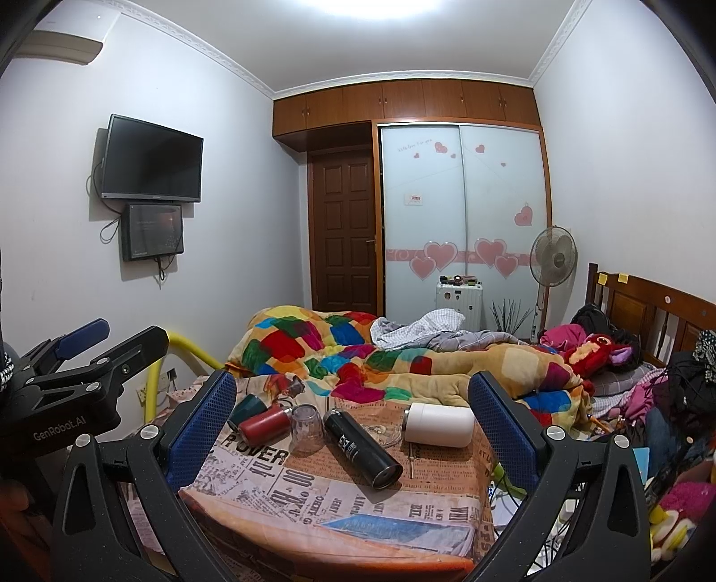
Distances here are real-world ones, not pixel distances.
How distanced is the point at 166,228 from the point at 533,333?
2685 millimetres

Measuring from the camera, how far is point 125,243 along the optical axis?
40.75 inches

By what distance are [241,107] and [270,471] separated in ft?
8.27

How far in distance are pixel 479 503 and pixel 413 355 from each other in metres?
0.71

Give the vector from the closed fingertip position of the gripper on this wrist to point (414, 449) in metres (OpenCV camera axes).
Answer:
(0.132, 0.276, 0.362)

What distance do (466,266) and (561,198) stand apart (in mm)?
1067

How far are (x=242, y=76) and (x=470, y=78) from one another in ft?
6.73

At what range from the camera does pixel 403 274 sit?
7.862 ft

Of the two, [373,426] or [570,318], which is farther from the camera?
[570,318]

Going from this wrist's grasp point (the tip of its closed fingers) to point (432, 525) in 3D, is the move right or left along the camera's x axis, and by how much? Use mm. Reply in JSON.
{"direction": "right", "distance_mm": 130}

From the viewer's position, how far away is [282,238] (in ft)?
9.14

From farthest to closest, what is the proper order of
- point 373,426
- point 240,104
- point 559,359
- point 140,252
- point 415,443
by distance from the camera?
point 240,104, point 140,252, point 559,359, point 373,426, point 415,443

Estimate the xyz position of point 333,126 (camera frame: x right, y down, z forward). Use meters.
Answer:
(-0.143, -1.594, 2.262)

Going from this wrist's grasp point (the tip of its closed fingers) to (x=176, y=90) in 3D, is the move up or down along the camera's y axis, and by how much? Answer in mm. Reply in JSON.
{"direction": "up", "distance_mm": 1359}

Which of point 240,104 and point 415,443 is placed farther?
point 240,104

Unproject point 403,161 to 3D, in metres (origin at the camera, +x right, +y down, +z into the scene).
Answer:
(0.477, -1.171, 2.186)

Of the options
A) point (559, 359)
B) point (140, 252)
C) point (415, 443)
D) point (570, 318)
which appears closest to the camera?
point (415, 443)

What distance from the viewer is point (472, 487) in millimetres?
369

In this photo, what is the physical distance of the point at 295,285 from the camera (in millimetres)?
3106

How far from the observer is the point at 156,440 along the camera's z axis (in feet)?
0.21

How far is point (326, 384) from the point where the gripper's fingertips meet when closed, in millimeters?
891

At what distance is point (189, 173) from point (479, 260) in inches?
89.62

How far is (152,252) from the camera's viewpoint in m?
1.19

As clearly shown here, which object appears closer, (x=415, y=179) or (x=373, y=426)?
(x=373, y=426)

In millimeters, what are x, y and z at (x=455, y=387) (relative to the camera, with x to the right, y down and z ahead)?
(335, 287, 792)

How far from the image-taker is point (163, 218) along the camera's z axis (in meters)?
1.23

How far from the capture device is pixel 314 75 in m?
1.97
